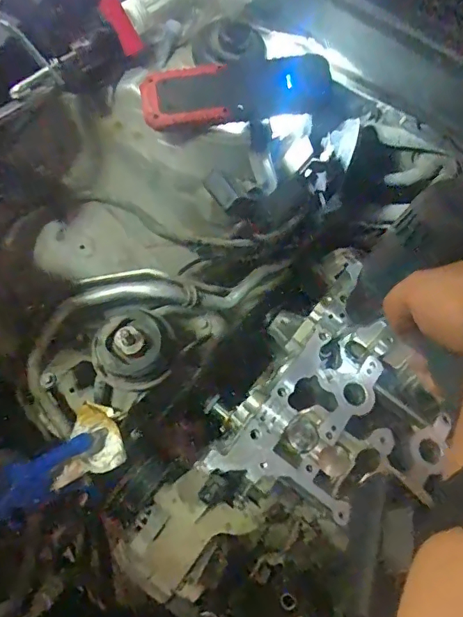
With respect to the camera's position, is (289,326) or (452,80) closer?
(452,80)

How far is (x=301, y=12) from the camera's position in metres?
0.472

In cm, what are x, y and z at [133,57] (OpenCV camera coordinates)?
(-9.9, -25.2, 47.9)

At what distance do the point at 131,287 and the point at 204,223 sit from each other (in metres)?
0.120

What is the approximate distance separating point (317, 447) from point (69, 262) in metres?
0.373

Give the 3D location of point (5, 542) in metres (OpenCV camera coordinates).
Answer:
(-0.270, 0.280, 0.561)

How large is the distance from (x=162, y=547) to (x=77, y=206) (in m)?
0.424

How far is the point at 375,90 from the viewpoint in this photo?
51.8cm

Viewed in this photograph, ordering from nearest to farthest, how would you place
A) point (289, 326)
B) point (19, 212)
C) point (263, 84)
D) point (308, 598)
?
point (263, 84)
point (19, 212)
point (308, 598)
point (289, 326)

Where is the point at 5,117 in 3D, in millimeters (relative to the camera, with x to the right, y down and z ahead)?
(-214, -181, 451)

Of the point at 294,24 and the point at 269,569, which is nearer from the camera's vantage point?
the point at 294,24

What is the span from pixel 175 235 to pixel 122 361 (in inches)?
6.74

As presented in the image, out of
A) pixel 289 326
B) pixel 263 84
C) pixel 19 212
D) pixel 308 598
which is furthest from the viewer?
pixel 289 326

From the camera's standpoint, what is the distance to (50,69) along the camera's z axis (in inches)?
17.58

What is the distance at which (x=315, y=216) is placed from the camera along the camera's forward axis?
64.2cm

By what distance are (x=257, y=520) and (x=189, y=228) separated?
0.379 meters

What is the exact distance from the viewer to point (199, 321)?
66.7 cm

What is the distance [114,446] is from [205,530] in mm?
154

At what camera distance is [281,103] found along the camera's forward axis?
0.464 m

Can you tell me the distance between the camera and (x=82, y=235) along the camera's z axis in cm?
58.8

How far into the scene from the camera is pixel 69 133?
19.84 inches

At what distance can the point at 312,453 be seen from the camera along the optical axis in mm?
477
